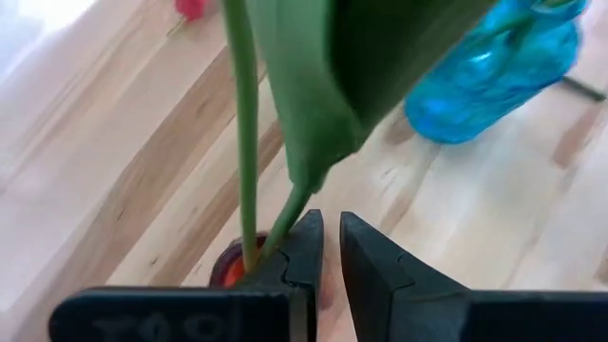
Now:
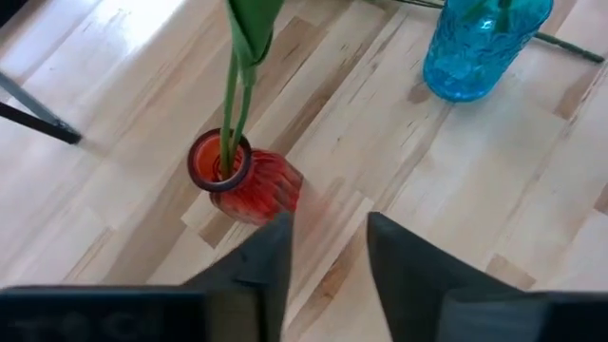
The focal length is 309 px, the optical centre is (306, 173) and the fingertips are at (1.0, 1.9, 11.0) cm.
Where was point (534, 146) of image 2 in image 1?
[531, 200]
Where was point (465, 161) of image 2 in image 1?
[453, 218]
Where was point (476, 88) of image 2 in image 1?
[469, 132]
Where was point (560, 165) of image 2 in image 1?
[559, 224]
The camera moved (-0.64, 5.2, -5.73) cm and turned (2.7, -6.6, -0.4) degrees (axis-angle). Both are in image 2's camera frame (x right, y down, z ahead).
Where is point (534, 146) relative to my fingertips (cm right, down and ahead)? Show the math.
In image 1: (531, 200)
Lens distortion: small
With the camera's turn undone = (531, 200) rotated by (-2.7, 6.6, 0.4) degrees = (592, 220)
Parallax in y = 220 - 146 = 74 px
Pixels from centre = 220 - 173 = 47 px
Depth = (focal length · move down - pixels from centre · move ahead) / parallax = (309 · 5.2 - 47 · (-5.73)) / 74 = (1606.8 - (-269.31)) / 74 = 1876.11 / 74 = 25.4 cm
Right of the camera ≈ 19.0 cm
Down from the camera ≈ -2.2 cm
From the fingertips = (right, down, depth) - fingertips = (19.0, -2.2, 25.4) - (1.0, 1.9, 11.0) = (18.0, -4.1, 14.4) cm
Between the fingers? no
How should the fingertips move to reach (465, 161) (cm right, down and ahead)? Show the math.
In image 1: (453, 218)
Lens distortion: small
With the camera's turn undone = (453, 218) rotated by (-2.7, 6.6, 0.4) degrees = (501, 238)
Parallax in y = 238 - 161 = 77 px
Pixels from centre = 238 - 173 = 65 px
Depth = (focal length · move down - pixels from centre · move ahead) / parallax = (309 · 5.2 - 65 · (-5.73)) / 77 = (1606.8 - (-372.45)) / 77 = 1979.25 / 77 = 25.7 cm
Right of the camera = (x - centre x) · depth / focal length = (465 - 306) · 25.7 / 309 = 13.2 cm
Down from the camera = (y - centre y) · depth / focal length = (161 - 173) · 25.7 / 309 = -1.0 cm
From the fingertips = (right, down, depth) - fingertips = (13.2, -1.0, 25.7) - (1.0, 1.9, 11.0) = (12.2, -2.9, 14.7) cm
Between the fingers? no
